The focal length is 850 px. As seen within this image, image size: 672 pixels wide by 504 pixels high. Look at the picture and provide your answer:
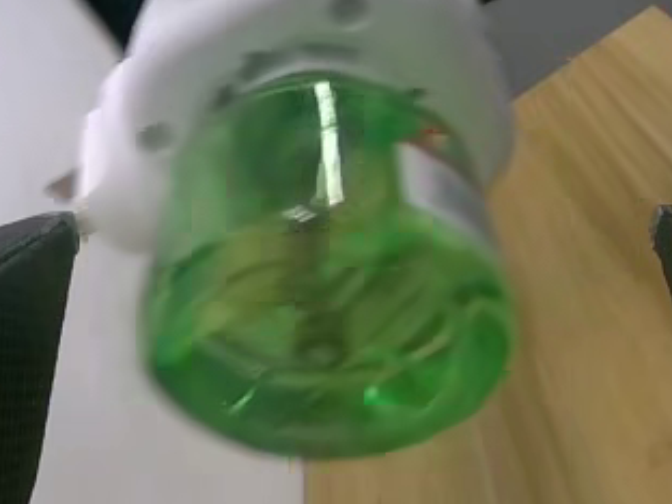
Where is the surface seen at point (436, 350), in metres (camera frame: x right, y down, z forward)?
(0.011, 0.011, 0.098)

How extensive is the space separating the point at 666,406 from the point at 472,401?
0.25m

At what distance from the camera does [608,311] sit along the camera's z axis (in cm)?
38.0

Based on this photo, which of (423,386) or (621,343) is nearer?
(423,386)

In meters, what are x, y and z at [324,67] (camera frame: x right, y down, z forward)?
(-0.002, -0.024, 0.110)

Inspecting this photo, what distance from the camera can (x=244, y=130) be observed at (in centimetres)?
10.7

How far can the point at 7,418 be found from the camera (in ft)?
0.26

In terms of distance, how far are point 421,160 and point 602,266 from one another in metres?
0.32

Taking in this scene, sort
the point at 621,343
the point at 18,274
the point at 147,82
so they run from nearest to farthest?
the point at 18,274 → the point at 147,82 → the point at 621,343

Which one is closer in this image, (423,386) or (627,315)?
(423,386)

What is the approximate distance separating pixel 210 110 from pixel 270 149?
0.02m

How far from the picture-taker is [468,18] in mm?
116

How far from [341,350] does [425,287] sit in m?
0.01

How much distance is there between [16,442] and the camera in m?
0.08

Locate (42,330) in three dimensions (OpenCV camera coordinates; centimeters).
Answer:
(-3.1, 0.8, 8.8)

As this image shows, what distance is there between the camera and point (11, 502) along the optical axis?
0.259 ft

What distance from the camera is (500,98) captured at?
0.12 metres

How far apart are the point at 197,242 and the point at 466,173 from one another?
0.115 ft

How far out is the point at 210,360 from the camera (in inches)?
3.91

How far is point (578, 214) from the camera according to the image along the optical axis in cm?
44.0

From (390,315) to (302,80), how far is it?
3.3cm

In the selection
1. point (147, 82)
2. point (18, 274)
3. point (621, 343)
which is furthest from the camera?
point (621, 343)
